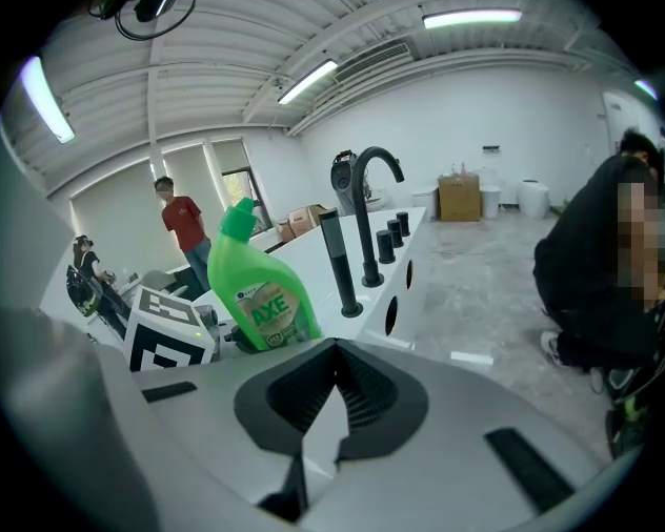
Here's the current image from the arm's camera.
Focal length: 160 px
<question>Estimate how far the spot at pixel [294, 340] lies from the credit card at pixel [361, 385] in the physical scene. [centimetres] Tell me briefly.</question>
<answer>I can't answer that: there isn't a credit card in the photo.</answer>
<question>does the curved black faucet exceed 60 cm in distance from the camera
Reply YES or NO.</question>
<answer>NO.</answer>
